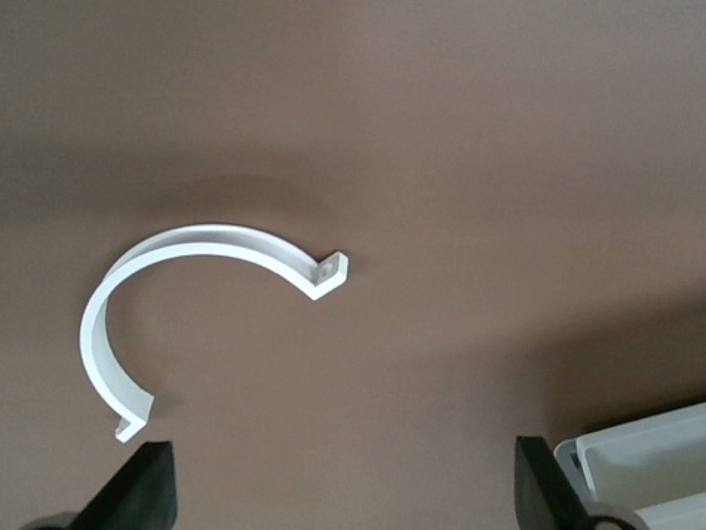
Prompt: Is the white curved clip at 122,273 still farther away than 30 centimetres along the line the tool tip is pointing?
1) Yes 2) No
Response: 2

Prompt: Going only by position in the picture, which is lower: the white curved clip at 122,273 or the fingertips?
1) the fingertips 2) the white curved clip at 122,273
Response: 1

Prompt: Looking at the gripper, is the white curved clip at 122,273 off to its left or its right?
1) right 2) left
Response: 2

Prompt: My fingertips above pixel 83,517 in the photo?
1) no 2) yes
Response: 2

